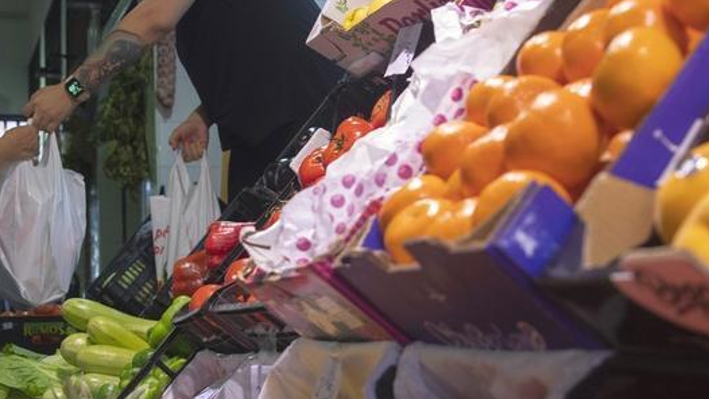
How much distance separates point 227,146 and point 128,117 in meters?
5.89

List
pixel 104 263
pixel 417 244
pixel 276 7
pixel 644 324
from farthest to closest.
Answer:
pixel 104 263
pixel 276 7
pixel 417 244
pixel 644 324

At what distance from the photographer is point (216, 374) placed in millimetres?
3038

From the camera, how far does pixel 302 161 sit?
3.03 m

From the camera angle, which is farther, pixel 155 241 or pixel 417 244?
pixel 155 241

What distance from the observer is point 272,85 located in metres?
3.86

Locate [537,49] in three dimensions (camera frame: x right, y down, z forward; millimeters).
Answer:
(240, -197, 1653)

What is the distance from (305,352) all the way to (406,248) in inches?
26.9

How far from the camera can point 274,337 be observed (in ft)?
8.08

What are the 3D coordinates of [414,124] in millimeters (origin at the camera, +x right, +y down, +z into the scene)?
(96, -118, 1996)

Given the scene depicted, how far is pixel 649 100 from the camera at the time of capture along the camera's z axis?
1.35m

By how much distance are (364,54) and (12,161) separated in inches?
55.9

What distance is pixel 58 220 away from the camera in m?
4.95

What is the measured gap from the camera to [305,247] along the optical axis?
203 cm

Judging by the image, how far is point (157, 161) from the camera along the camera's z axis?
8624mm

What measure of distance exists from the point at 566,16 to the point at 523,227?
791 millimetres

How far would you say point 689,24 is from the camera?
1.44 metres

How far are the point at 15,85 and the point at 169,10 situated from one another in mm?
17892

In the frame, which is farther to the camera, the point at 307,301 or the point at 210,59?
the point at 210,59

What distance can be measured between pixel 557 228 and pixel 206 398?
1.93 meters

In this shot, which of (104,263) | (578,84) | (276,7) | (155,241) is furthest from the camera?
(104,263)

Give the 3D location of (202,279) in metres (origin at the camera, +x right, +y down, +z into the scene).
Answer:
(-0.48, 0.25, 3.88)

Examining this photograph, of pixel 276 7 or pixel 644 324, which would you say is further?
pixel 276 7
